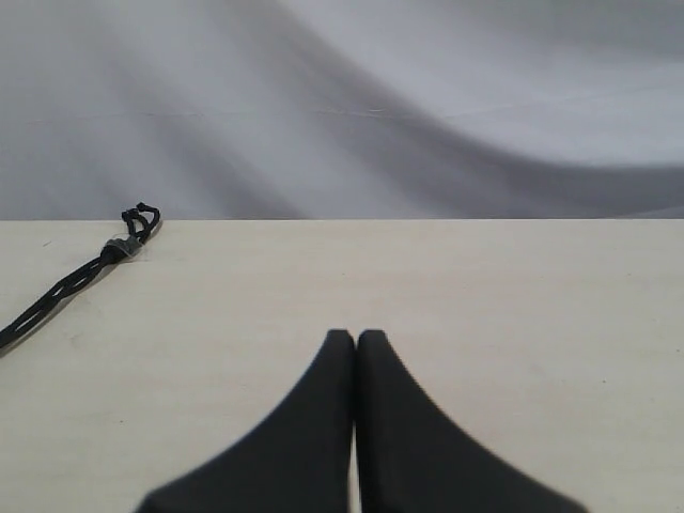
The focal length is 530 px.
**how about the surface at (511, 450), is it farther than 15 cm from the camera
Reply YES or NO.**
YES.

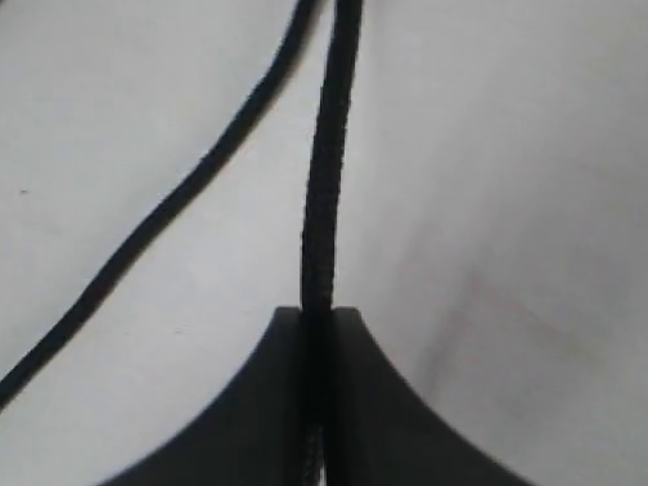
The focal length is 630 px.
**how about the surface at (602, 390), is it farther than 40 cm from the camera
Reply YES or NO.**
NO.

